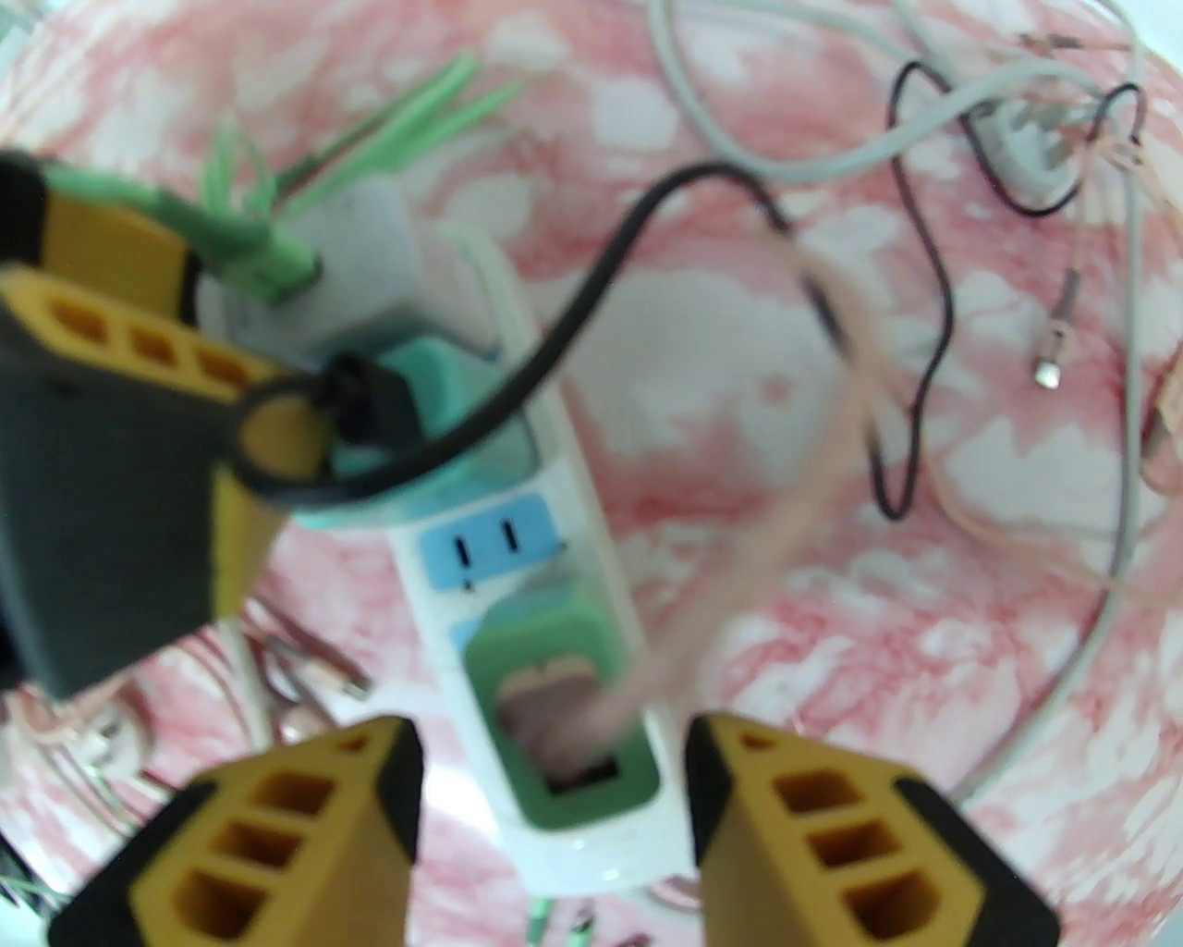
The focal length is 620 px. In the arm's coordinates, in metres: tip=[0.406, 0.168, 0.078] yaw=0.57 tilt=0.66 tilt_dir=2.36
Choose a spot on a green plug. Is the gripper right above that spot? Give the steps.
Green plug: pixel (551, 635)
Where the gripper would land: (569, 755)
Offset right in the image ~ -0.003 m
Offset up in the image ~ 0.020 m
Image right, in the arm's axes = (cos(yaw), sin(yaw)) = (cos(0.57), sin(0.57)) = (0.842, 0.540)
Image up, in the arm's axes = (-sin(yaw), cos(yaw)) = (-0.540, 0.842)
Move = offset right * image right + offset up * image up = -0.003 * (0.842, 0.540) + 0.020 * (-0.540, 0.842) = (-0.013, 0.015) m
Goal = tip + move = (0.406, 0.168) + (-0.013, 0.015) = (0.393, 0.183) m
Distance to move = sqrt((-0.013)**2 + 0.015**2) = 0.01985 m
Lined up (within 0.02 m)? 0.01985 < 0.02, so yes
